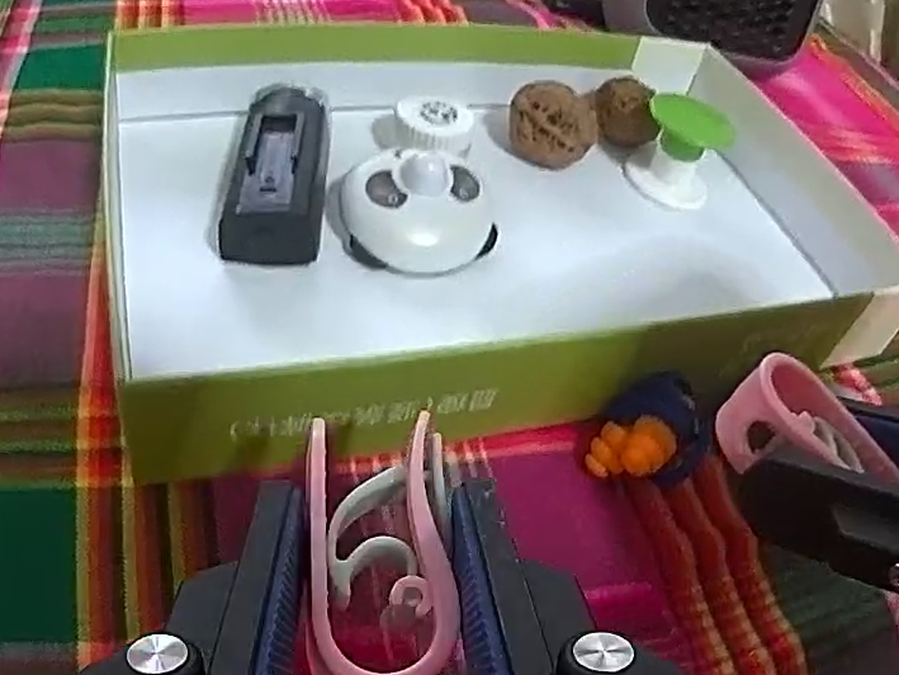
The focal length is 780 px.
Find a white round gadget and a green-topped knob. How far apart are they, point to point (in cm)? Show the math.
White round gadget: at (413, 218), depth ≈ 21.6 cm
Green-topped knob: at (687, 146), depth ≈ 25.6 cm
Offset across the image ≈ 10.5 cm
Depth offset = 25.6 - 21.6 = 4.0 cm
Straight-line distance = √(offset across the image² + depth offset²) = √(10.5² + 4.0²) = 11.2 cm
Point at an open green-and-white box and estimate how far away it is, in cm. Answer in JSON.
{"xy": [502, 388], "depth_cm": 17.0}
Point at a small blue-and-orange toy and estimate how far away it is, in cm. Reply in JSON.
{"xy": [647, 435], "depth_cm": 17.2}
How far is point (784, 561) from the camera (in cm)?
17.2
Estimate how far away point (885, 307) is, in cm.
20.3
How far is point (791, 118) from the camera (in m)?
0.346
